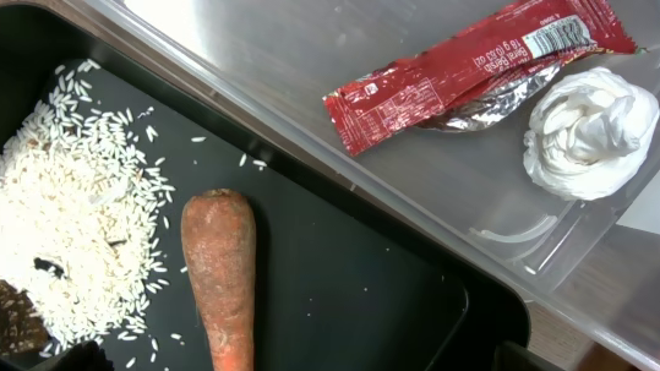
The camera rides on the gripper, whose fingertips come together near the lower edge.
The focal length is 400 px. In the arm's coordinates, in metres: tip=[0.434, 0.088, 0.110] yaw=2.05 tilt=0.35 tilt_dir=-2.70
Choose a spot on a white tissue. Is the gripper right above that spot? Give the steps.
White tissue: at (595, 116)
Spot straight below the gripper: (296, 263)
Error right in the image ≈ 0.119 m
Error up in the image ≈ 0.071 m
Image right, in the arm's axes = (cos(yaw), sin(yaw)) = (cos(2.05), sin(2.05)) = (-0.461, 0.887)
Image up, in the arm's axes = (-sin(yaw), cos(yaw)) = (-0.887, -0.461)
Move = error right × image right + error up × image up = 0.119 × (-0.461, 0.887) + 0.071 × (-0.887, -0.461) = (-0.118, 0.073) m
Target = tip + move = (0.434, 0.088) + (-0.118, 0.073) = (0.316, 0.161) m
Length of the move = √((-0.118)² + 0.073²) = 0.139 m
Lined up (within 0.02 m)? 0.139 ≥ 0.02, so no
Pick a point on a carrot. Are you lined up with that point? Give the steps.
Carrot: at (217, 225)
Spot straight below the gripper: (296, 263)
Error right in the image ≈ -0.035 m
Error up in the image ≈ 0.024 m
Image right, in the arm's axes = (cos(yaw), sin(yaw)) = (cos(2.05), sin(2.05)) = (-0.461, 0.887)
Image up, in the arm's axes = (-sin(yaw), cos(yaw)) = (-0.887, -0.461)
Move = error right × image right + error up × image up = -0.035 × (-0.461, 0.887) + 0.024 × (-0.887, -0.461) = (-0.005, -0.042) m
Target = tip + move = (0.434, 0.088) + (-0.005, -0.042) = (0.429, 0.046) m
Length of the move = √((-0.005)² + (-0.042)²) = 0.042 m
Lined up (within 0.02 m)? 0.042 ≥ 0.02, so no
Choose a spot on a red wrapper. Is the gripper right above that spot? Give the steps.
Red wrapper: at (543, 32)
Spot straight below the gripper: (296, 263)
Error right in the image ≈ 0.105 m
Error up in the image ≈ 0.110 m
Image right, in the arm's axes = (cos(yaw), sin(yaw)) = (cos(2.05), sin(2.05)) = (-0.461, 0.887)
Image up, in the arm's axes = (-sin(yaw), cos(yaw)) = (-0.887, -0.461)
Move = error right × image right + error up × image up = 0.105 × (-0.461, 0.887) + 0.110 × (-0.887, -0.461) = (-0.146, 0.042) m
Target = tip + move = (0.434, 0.088) + (-0.146, 0.042) = (0.288, 0.130) m
Length of the move = √((-0.146)² + 0.042²) = 0.152 m
Lined up (within 0.02 m)? 0.152 ≥ 0.02, so no
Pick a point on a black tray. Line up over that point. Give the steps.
Black tray: at (386, 322)
Spot straight below the gripper: (296, 263)
Error right in the image ≈ 0.049 m
Error up in the image ≈ -0.032 m
Image right, in the arm's axes = (cos(yaw), sin(yaw)) = (cos(2.05), sin(2.05)) = (-0.461, 0.887)
Image up, in the arm's axes = (-sin(yaw), cos(yaw)) = (-0.887, -0.461)
Move = error right × image right + error up × image up = 0.049 × (-0.461, 0.887) + (-0.032) × (-0.887, -0.461) = (0.006, 0.058) m
Target = tip + move = (0.434, 0.088) + (0.006, 0.058) = (0.440, 0.146) m
Length of the move = √(0.006² + 0.058²) = 0.058 m
Lined up before the move (within 0.02 m)? 0.058 ≥ 0.02, so no
